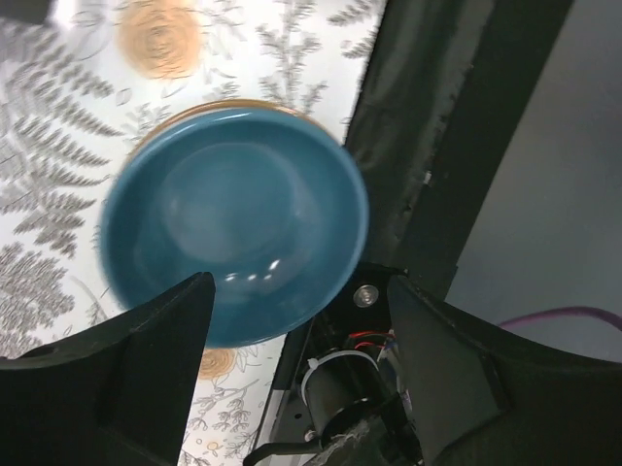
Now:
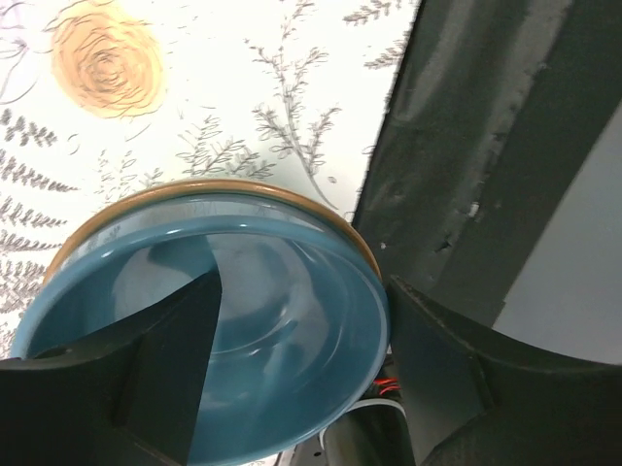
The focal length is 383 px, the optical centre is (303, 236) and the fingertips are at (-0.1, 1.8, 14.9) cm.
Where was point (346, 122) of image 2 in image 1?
[330, 97]
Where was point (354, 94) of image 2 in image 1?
[336, 75]
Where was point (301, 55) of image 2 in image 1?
[299, 43]
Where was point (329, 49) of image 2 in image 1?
[320, 41]
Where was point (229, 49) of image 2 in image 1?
[248, 34]
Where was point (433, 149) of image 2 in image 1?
[395, 125]
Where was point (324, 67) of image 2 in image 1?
[315, 53]
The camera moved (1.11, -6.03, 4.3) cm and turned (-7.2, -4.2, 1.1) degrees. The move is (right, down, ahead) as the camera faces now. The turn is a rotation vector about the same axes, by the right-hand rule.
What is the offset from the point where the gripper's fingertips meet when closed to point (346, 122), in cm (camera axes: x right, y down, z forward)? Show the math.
Match in image 1: (330, 97)
Lens distortion: small
Corrected for the turn = (330, 97) rotated by (7.2, 4.2, -1.1) degrees = (357, 37)
Parallax in y = 37 - 122 = -85 px
Pixels from centre = 37 - 236 = -199 px
Depth = (focal length × move down - pixels from centre × move ahead) / parallax = (383 × (-6.03) - (-199) × 4.3) / (-85) = (-2309.49 - (-855.7)) / (-85) = -1453.79 / (-85) = 17.1 cm
Right of the camera = (x - centre x) × depth / focal length = (346 - 303) × 17.1 / 383 = 1.9 cm
Down from the camera = (y - centre y) × depth / focal length = (122 - 236) × 17.1 / 383 = -5.1 cm
Offset = (right, down, depth) - fingertips = (1.9, -5.1, 17.1) - (-0.1, 1.8, 14.9) = (2.0, -6.9, 2.2) cm
Is that point where the fingertips would close? no
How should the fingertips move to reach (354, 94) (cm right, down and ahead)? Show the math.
Match in image 1: (336, 75)
Lens distortion: small
Corrected for the turn = (336, 75) rotated by (7.2, 4.2, -1.1) degrees = (364, 12)
Parallax in y = 12 - 94 = -82 px
Pixels from centre = 12 - 236 = -224 px
Depth = (focal length × move down - pixels from centre × move ahead) / parallax = (383 × (-6.03) - (-224) × 4.3) / (-82) = (-2309.49 - (-963.2)) / (-82) = -1346.29 / (-82) = 16.4 cm
Right of the camera = (x - centre x) × depth / focal length = (354 - 303) × 16.4 / 383 = 2.2 cm
Down from the camera = (y - centre y) × depth / focal length = (94 - 236) × 16.4 / 383 = -6.1 cm
Offset = (right, down, depth) - fingertips = (2.2, -6.1, 16.4) - (-0.1, 1.8, 14.9) = (2.3, -7.9, 1.5) cm
Is that point where the fingertips would close? no
